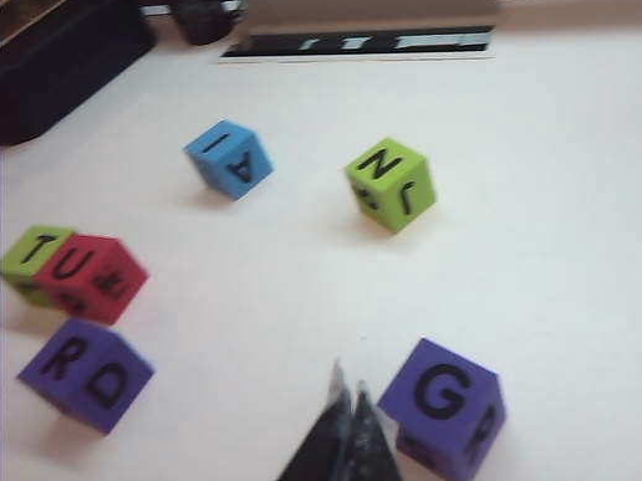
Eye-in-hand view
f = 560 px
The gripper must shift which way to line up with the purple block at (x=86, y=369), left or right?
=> left
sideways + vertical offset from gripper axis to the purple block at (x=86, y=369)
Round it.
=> 0.20 m left; 0.22 m down
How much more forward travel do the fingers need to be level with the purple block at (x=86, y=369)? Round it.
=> 0.18 m
